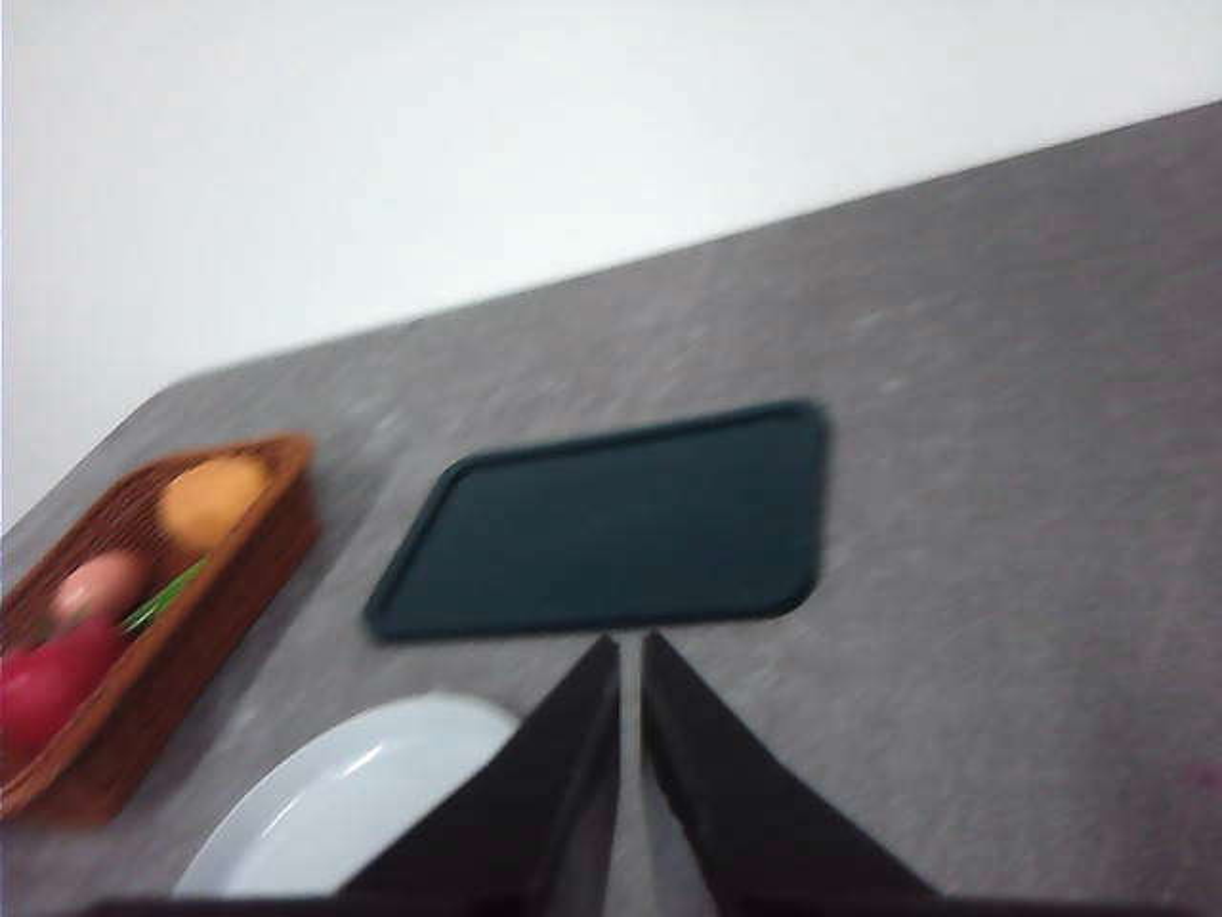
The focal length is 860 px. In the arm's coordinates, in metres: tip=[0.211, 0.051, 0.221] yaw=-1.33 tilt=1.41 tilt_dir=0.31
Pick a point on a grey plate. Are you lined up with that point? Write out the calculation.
Grey plate: at (344, 801)
Spot straight below the gripper: below the picture
Gap right in the picture ≈ -0.221 m
Gap up in the picture ≈ 0.172 m
Picture right, in the arm's axes = (cos(yaw), sin(yaw)) = (cos(-1.33), sin(-1.33)) = (0.238, -0.971)
Picture up, in the arm's axes = (-sin(yaw), cos(yaw)) = (0.971, 0.238)
Move = gap right × picture right + gap up × picture up = -0.221 × (0.238, -0.971) + 0.172 × (0.971, 0.238) = (0.114, 0.256) m
Target = tip + move = (0.211, 0.051) + (0.114, 0.256) = (0.325, 0.307) m
Distance to move = √(0.114² + 0.256²) = 0.280 m
Lined up (within 0.02 m)? 0.280 ≥ 0.02, so no
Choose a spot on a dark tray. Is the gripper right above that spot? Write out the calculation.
Dark tray: at (611, 526)
Spot straight below the gripper: below the picture
Gap right in the picture ≈ -0.085 m
Gap up in the picture ≈ 0.305 m
Picture right, in the arm's axes = (cos(yaw), sin(yaw)) = (cos(-1.33), sin(-1.33)) = (0.238, -0.971)
Picture up, in the arm's axes = (-sin(yaw), cos(yaw)) = (0.971, 0.238)
Move = gap right × picture right + gap up × picture up = -0.085 × (0.238, -0.971) + 0.305 × (0.971, 0.238) = (0.276, 0.155) m
Target = tip + move = (0.211, 0.051) + (0.276, 0.155) = (0.487, 0.206) m
Distance to move = √(0.276² + 0.155²) = 0.317 m
Lined up (within 0.02 m)? 0.317 ≥ 0.02, so no
